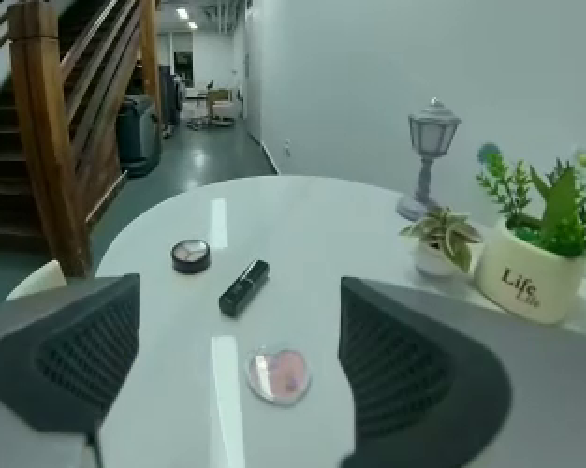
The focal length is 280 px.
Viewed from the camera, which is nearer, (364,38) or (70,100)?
(364,38)

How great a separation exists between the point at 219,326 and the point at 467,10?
653mm

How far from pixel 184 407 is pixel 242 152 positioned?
308.8cm

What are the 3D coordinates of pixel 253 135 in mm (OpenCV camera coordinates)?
(-504, -1289, 3598)

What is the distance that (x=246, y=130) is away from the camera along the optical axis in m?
4.014

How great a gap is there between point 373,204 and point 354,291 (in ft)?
1.467

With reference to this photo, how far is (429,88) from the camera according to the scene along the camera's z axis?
0.573 m

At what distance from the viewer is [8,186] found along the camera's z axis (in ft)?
4.306

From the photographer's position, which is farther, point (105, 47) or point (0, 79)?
point (0, 79)

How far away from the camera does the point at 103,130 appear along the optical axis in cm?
163.4

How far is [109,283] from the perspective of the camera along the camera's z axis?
0.275 feet

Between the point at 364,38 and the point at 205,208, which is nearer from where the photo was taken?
the point at 205,208

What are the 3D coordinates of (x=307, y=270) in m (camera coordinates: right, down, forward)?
(0.018, 0.045, 0.366)

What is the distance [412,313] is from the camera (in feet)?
0.241

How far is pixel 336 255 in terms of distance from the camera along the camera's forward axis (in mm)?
395

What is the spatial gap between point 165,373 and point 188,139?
3704 millimetres

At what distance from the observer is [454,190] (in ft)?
1.895
